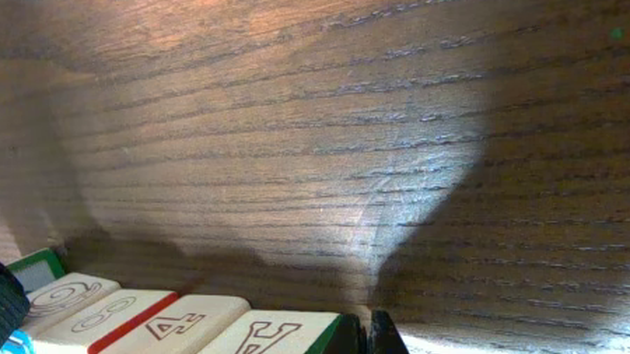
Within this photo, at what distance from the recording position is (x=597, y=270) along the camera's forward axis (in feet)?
0.237

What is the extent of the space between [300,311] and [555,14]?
8.6 cm

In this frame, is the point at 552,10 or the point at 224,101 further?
the point at 224,101

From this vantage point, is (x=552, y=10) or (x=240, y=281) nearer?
(x=552, y=10)

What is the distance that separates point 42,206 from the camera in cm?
17.1

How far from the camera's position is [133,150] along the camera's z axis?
0.132 meters

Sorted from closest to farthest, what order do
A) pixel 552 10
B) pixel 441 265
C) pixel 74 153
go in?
pixel 552 10
pixel 441 265
pixel 74 153

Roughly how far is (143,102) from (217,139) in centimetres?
2.6

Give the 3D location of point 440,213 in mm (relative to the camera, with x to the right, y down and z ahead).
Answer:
(24, 7, 85)

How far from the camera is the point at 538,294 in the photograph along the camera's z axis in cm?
7.9

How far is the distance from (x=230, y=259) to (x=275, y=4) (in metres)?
0.066

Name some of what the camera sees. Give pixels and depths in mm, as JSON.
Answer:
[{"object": "block", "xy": [254, 353], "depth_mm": 100}]

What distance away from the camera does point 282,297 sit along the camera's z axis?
11.7 cm

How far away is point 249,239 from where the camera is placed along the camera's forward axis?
117mm

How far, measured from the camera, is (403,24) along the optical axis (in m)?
0.078

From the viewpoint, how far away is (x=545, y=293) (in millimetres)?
78

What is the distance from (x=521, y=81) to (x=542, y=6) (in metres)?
0.012

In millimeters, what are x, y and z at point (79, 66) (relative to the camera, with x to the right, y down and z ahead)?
(-66, -31, 133)
